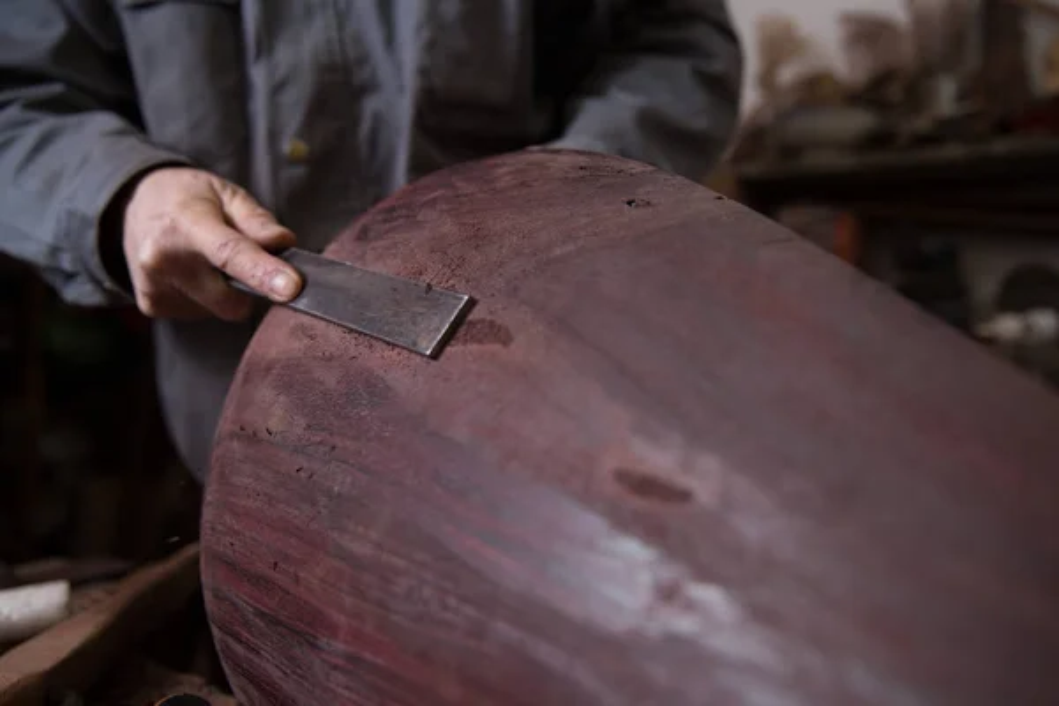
greater camera distance (the jacket cuff, the metal scraper blade): The jacket cuff.
the metal scraper blade aperture needed: 37 millimeters.
